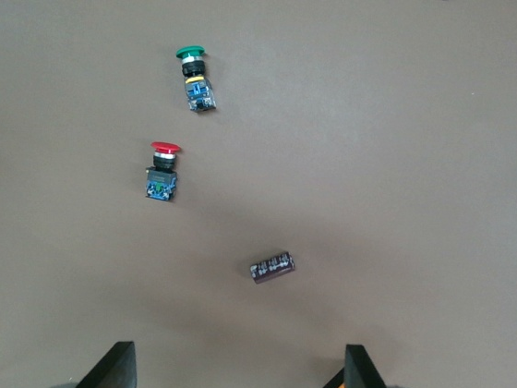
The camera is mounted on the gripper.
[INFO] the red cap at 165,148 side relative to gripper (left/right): left
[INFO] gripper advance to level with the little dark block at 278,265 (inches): 14
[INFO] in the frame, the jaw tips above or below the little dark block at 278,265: below
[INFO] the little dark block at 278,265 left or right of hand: right
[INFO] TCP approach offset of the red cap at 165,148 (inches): 13
